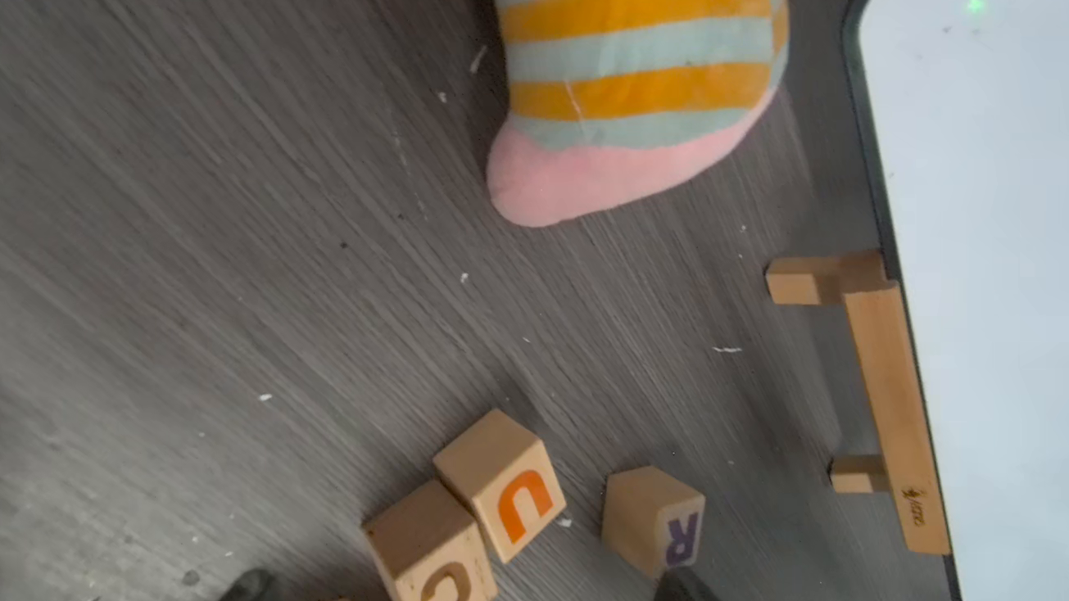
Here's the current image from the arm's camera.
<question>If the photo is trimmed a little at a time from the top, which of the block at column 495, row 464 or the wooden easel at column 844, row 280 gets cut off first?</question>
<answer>the wooden easel</answer>
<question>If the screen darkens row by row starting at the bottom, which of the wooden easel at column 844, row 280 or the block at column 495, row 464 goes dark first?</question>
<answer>the block</answer>
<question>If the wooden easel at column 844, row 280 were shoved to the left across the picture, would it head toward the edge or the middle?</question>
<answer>the middle</answer>
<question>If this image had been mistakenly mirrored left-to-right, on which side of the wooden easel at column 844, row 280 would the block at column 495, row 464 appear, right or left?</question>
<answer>right</answer>
